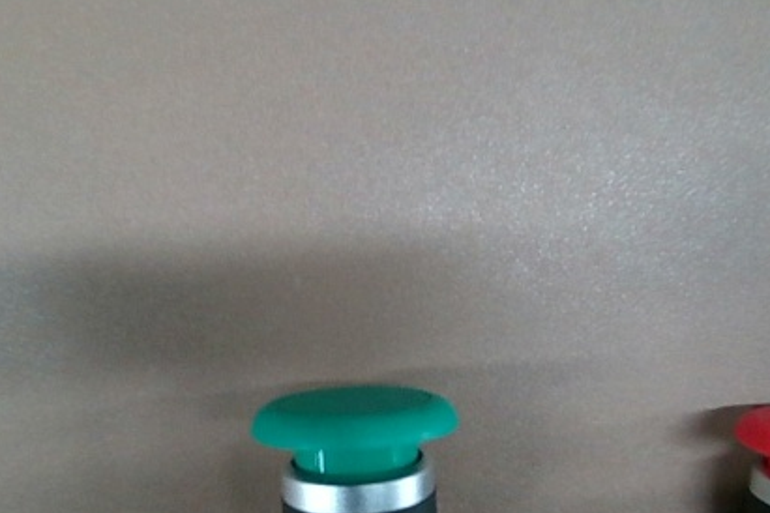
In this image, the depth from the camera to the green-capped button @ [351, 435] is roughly 127 mm.
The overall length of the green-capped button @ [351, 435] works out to 36 mm.
